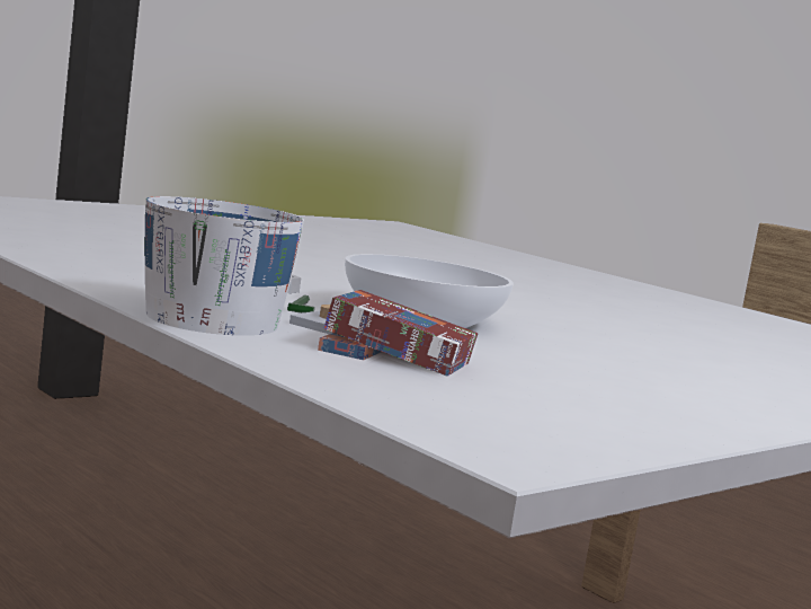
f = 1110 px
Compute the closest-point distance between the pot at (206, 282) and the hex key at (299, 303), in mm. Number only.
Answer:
53
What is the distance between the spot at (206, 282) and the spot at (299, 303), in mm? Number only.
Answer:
199
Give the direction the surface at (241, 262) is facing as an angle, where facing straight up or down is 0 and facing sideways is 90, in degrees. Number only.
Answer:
84
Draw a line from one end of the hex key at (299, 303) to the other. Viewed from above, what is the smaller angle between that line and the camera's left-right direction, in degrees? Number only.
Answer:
83
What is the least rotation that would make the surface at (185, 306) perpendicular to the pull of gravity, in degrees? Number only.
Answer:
82
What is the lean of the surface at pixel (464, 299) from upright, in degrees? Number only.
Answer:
18
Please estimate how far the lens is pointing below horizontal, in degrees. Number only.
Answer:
9
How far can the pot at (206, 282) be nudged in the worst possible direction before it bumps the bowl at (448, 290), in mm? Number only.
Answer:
102
